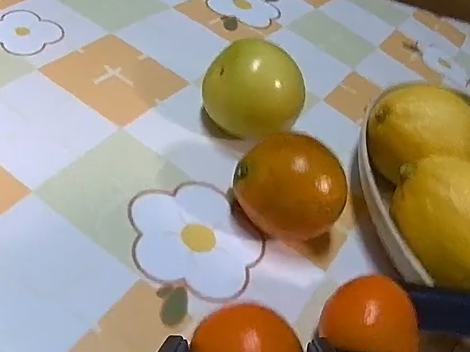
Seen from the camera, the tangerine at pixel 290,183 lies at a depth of 19.8 cm.
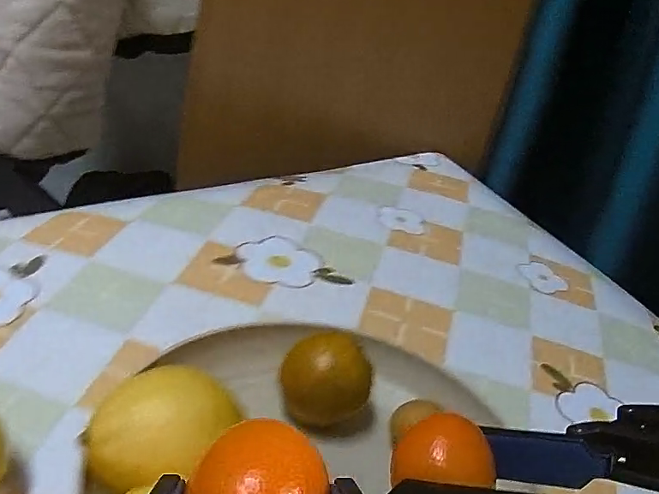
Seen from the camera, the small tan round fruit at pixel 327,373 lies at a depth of 27.5 cm.
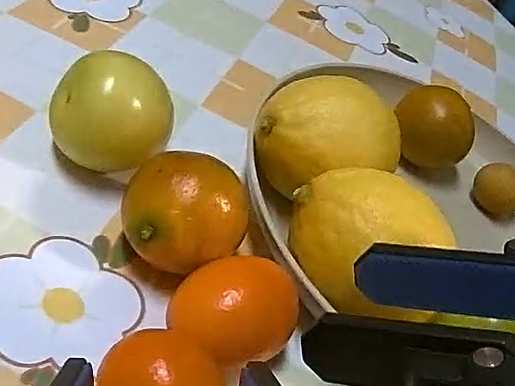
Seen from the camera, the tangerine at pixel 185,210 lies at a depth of 21.1 cm.
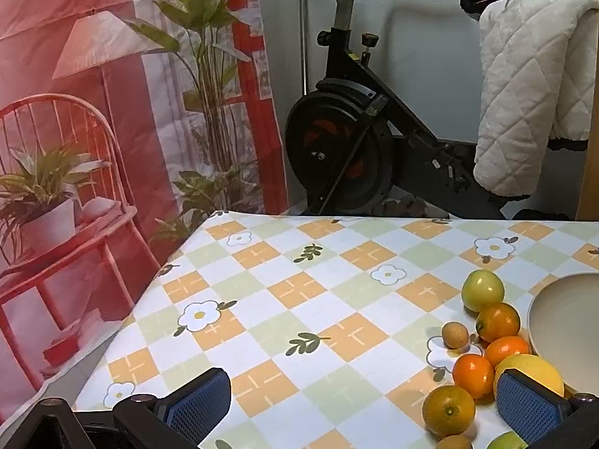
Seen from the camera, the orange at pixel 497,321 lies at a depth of 37.9 cm.
